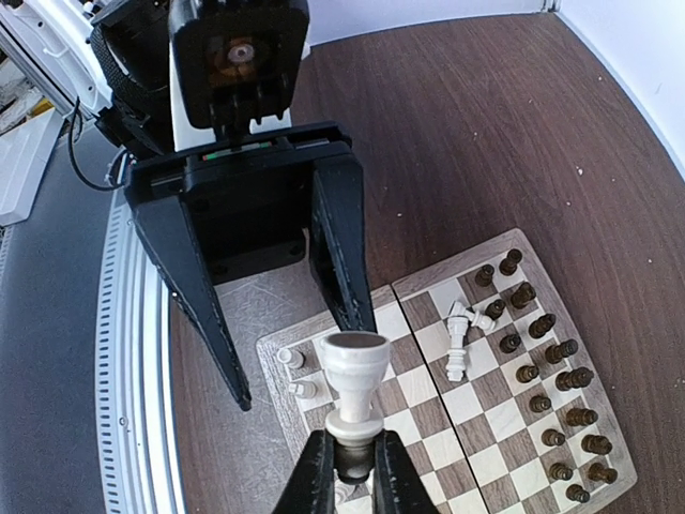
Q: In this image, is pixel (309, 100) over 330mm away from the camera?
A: yes
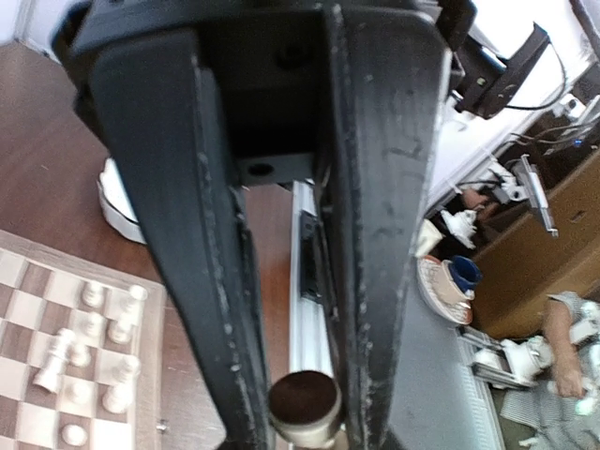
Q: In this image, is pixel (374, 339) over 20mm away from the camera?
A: yes
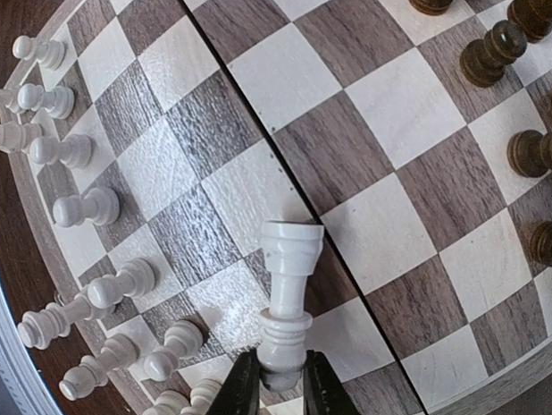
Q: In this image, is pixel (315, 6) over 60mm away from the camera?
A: yes
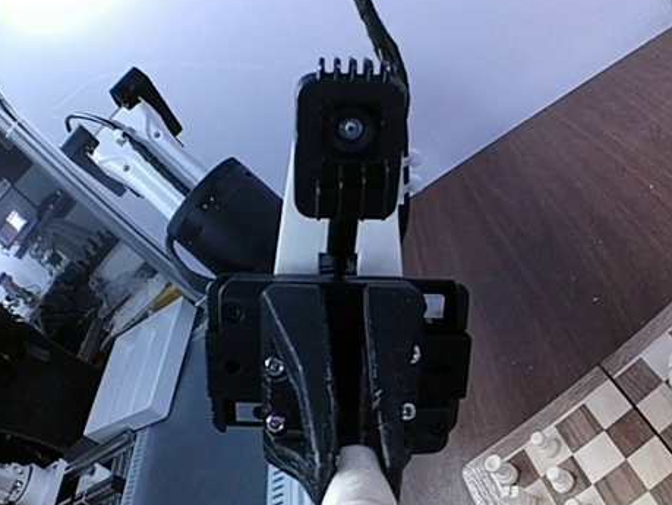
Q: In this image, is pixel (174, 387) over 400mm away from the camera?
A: yes
